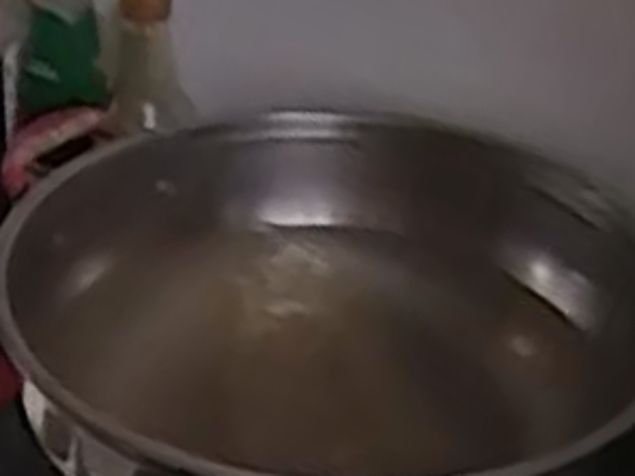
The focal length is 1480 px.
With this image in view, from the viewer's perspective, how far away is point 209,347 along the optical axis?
76.7 cm

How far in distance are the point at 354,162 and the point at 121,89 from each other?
0.156 m

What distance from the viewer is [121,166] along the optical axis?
2.596 feet

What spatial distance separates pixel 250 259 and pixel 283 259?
2.8 cm

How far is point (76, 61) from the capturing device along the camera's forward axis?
866 mm

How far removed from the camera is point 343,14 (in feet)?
2.512

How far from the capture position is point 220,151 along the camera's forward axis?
32.11 inches

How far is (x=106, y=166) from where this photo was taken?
2.582 feet

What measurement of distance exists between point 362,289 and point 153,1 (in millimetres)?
194

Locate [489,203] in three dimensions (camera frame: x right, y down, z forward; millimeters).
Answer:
(93, -18, 804)

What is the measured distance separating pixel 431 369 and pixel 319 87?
16.8 cm

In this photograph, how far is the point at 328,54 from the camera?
79.8 cm

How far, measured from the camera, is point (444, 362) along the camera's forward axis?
0.784 metres

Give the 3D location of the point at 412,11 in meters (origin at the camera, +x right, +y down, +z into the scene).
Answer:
(0.047, -0.111, 0.744)

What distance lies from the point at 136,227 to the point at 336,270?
12.3cm

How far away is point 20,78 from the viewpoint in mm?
890

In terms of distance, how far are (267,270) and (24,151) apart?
147 mm

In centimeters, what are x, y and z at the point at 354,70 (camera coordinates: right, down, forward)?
(2.0, -9.0, 80.4)
